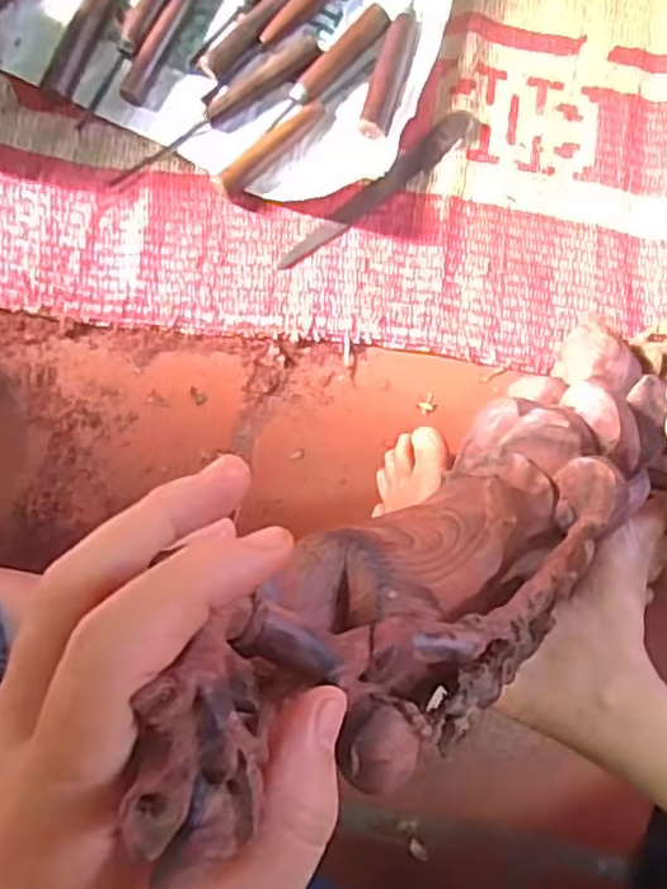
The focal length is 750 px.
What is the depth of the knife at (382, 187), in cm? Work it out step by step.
Edge pixels: (277, 264), (474, 116)
Physical span parallel to the image plane ≈ 19.3 cm
Span in pixels = √((474 - 277)² + (264 - 116)²) = 246 px
Distance = focal length · physical span / span in pixels = 750 · 19.3 / 246 = 58.8 cm
